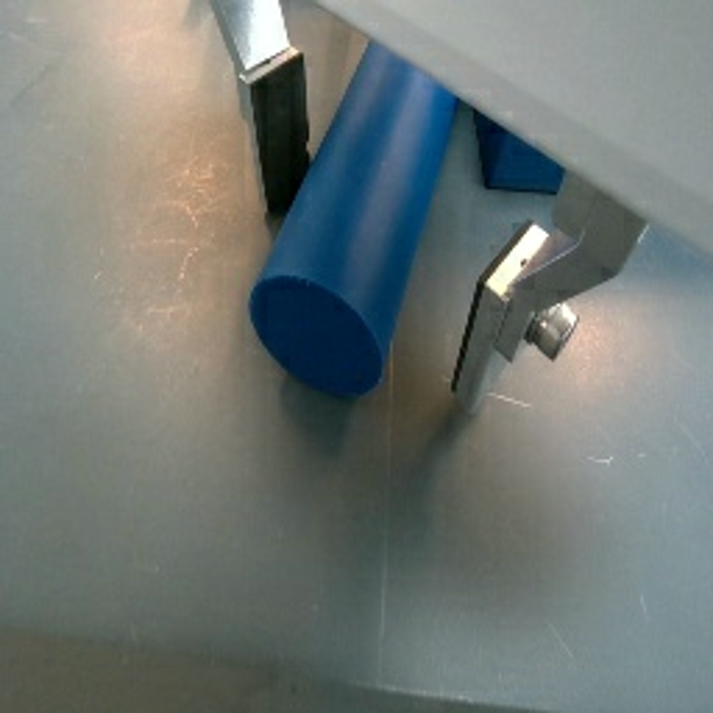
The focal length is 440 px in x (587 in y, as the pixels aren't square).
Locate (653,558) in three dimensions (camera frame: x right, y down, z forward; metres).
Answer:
(0.085, 0.042, 0.120)

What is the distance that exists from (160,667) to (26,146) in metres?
0.170

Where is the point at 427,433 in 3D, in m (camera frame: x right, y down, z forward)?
(0.024, 0.018, 0.134)

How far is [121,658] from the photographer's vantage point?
0.346 ft

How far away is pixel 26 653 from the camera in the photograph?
10.5cm

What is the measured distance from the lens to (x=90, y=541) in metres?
0.117

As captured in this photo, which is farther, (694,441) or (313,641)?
(694,441)

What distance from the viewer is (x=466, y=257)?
164mm

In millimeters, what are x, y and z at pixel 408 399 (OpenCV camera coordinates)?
(19, 10, 139)

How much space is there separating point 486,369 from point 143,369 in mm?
107

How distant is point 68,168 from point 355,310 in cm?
14.4

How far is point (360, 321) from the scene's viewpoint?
0.109m

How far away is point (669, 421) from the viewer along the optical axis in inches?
5.45

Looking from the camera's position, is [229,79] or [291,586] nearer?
[291,586]

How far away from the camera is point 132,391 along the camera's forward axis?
0.446 ft

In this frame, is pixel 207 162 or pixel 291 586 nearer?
pixel 291 586

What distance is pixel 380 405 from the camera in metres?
0.137

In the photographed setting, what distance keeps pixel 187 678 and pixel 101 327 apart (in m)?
0.089

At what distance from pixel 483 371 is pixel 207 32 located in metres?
0.194

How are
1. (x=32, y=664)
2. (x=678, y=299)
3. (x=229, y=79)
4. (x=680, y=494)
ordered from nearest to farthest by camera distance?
(x=32, y=664)
(x=680, y=494)
(x=678, y=299)
(x=229, y=79)

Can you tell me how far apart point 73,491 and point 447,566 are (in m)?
0.106

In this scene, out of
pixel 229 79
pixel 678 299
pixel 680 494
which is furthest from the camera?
pixel 229 79

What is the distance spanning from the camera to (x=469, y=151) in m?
0.189
